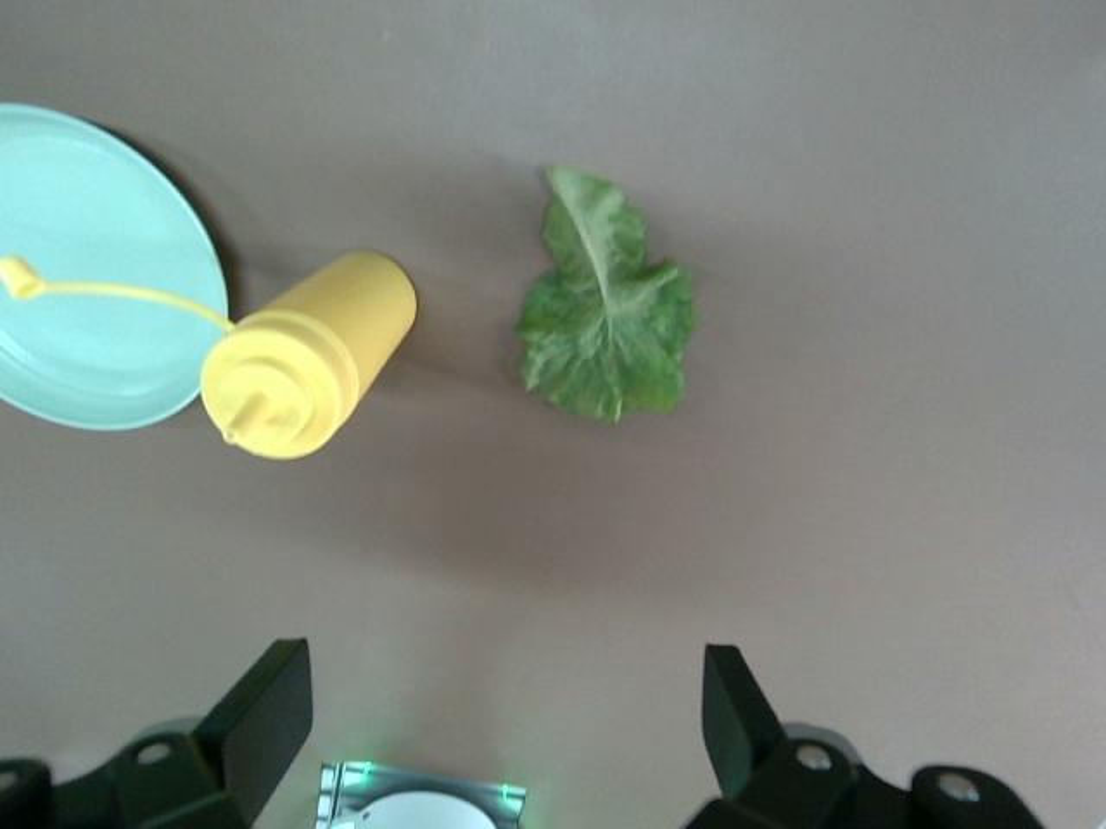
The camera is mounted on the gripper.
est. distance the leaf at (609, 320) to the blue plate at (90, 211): 32.6 cm
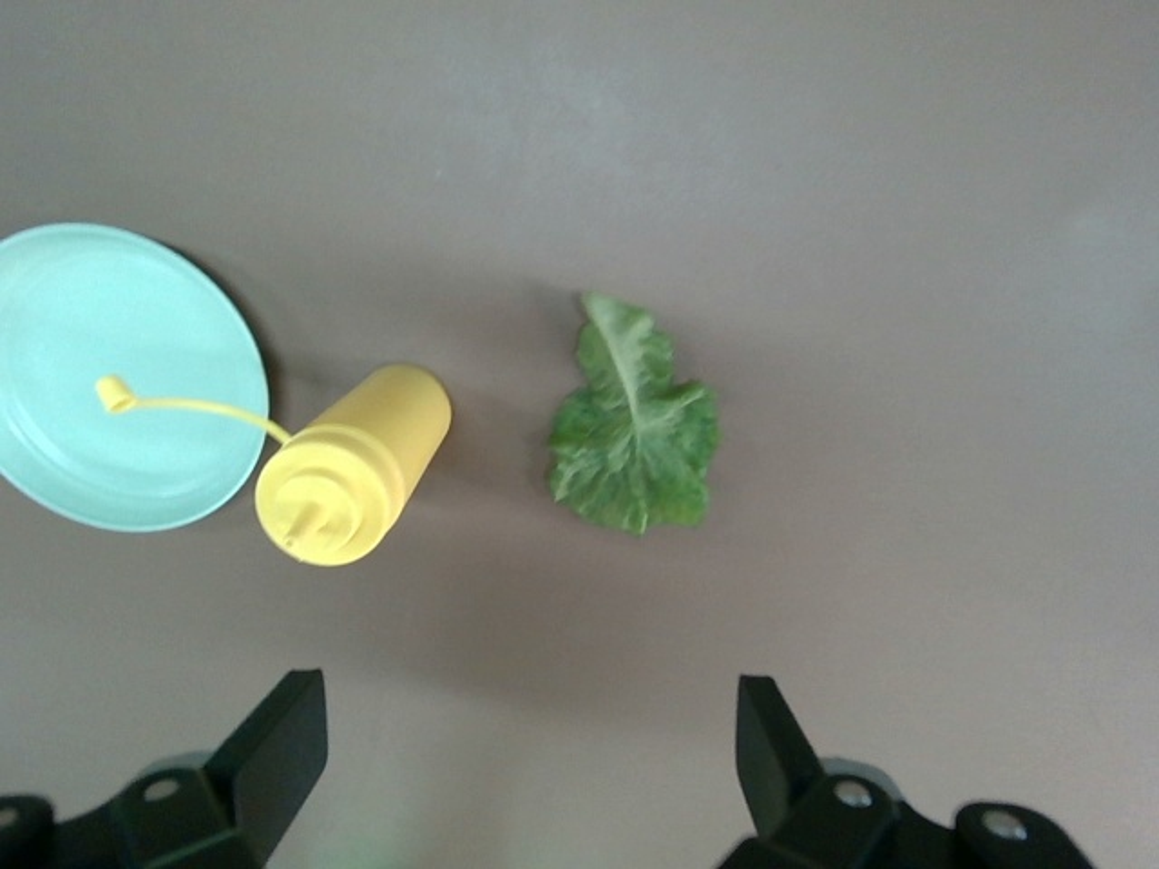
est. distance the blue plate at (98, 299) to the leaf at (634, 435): 35.2 cm
